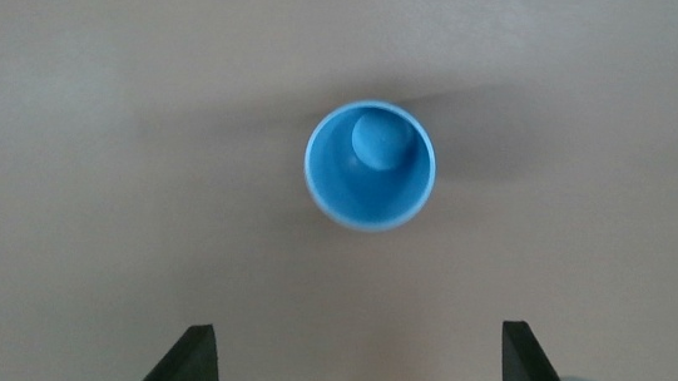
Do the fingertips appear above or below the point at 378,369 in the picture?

above

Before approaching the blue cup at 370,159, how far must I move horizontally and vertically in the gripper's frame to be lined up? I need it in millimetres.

left: 5 mm / up: 26 mm

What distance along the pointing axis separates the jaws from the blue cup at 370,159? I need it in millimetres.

around 259 mm

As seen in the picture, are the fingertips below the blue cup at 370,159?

yes

